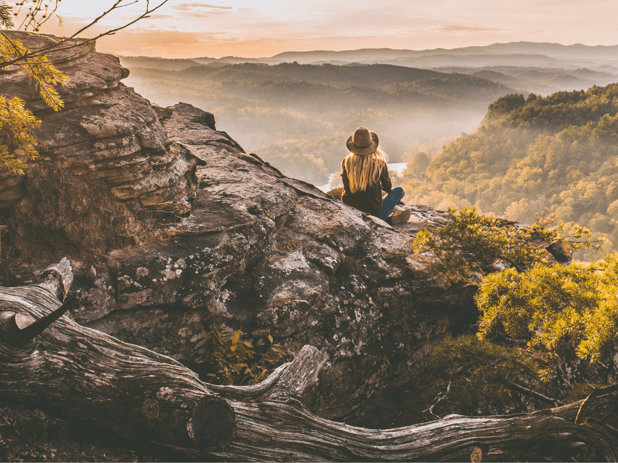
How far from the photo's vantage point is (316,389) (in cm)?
448

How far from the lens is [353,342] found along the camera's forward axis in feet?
16.4

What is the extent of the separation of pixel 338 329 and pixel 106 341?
2799mm

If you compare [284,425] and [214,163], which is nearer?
[284,425]

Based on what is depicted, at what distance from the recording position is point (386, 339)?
5.28 meters

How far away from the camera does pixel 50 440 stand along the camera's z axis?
314 centimetres

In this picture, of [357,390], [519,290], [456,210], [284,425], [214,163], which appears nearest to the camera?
[284,425]

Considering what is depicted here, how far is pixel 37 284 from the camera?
3.48m

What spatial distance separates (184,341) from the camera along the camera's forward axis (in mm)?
4337

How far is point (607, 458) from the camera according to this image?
11.0 ft

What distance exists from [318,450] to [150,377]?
1.40 m

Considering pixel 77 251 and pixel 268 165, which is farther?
pixel 268 165

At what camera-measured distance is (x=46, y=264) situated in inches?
162

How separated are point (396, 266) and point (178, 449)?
3.96m

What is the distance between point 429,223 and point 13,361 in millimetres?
7175

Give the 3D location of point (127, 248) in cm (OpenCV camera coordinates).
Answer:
(-211, 19, 462)

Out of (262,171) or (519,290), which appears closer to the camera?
(519,290)

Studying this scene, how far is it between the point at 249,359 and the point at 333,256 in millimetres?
1986

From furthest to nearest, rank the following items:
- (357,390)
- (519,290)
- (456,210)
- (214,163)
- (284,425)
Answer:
(214,163) > (456,210) > (357,390) > (519,290) > (284,425)

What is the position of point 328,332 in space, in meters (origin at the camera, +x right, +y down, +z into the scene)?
(0.25, 1.29, 4.94)

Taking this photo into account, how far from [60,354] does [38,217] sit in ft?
7.01

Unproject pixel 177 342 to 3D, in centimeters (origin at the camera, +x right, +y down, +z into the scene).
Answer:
(-144, 121, 431)

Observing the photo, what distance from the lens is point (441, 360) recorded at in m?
4.78
